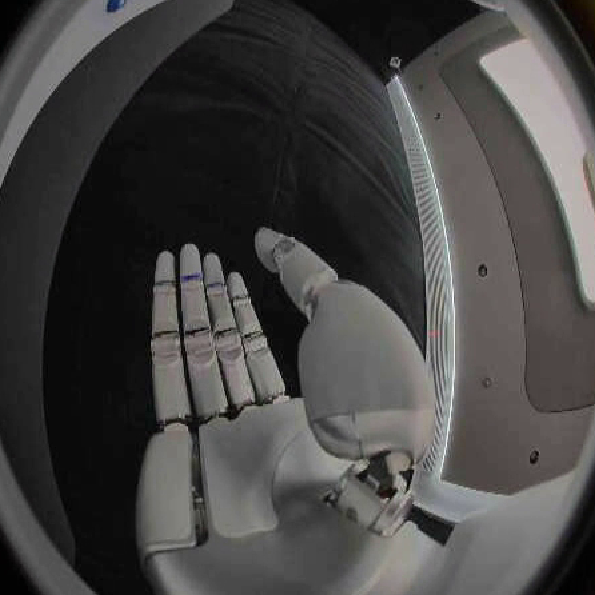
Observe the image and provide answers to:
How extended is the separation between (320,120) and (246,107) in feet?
1.47

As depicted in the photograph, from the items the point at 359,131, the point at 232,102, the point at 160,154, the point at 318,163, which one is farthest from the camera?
the point at 359,131

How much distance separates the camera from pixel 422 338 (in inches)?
42.99

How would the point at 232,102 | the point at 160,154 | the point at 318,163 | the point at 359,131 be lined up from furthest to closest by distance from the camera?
1. the point at 359,131
2. the point at 318,163
3. the point at 232,102
4. the point at 160,154

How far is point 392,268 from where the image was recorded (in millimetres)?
973

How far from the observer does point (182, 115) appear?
1.500 ft

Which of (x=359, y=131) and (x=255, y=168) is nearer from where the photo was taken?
(x=255, y=168)

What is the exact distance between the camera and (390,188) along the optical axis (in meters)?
1.10

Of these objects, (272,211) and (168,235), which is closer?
(168,235)

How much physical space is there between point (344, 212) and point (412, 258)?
0.68 metres

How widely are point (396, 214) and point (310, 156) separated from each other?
28.27 inches

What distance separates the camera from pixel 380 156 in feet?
3.67

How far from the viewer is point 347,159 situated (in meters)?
0.90

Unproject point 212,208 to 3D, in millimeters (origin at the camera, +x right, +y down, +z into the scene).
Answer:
(-269, -228, 511)

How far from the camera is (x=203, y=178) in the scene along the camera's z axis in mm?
499

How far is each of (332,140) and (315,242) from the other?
22.20 inches

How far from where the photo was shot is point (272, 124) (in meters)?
0.67

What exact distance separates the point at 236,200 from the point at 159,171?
277 mm

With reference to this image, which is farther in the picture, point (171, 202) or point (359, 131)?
point (359, 131)

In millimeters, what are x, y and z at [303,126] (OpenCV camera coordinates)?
(38, -697, 761)

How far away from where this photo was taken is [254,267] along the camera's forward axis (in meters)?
0.56

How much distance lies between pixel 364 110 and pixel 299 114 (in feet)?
2.79

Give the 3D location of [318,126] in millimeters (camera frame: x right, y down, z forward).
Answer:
(121, -751, 819)
